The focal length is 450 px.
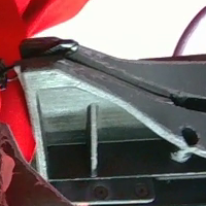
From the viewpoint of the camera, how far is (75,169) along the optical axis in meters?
0.210

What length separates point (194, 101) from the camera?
8.30 inches

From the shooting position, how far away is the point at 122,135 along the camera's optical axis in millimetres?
209

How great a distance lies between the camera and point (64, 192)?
20.8cm

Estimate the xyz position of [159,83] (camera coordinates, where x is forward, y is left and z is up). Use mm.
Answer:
(196, -22, 8)

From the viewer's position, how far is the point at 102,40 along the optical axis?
2.471 feet

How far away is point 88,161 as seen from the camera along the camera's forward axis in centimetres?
21.0

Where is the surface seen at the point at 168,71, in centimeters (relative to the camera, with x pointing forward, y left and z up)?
(20.4, -2.7, 1.4)

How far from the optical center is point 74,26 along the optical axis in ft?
2.455

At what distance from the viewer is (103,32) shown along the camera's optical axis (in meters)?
0.750

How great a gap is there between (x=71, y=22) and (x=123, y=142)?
0.556 metres

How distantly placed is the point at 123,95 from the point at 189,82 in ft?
0.158

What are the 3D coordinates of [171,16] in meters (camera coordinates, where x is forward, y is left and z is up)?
(0.745, -0.103, 0.137)

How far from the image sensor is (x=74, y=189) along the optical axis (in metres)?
0.209
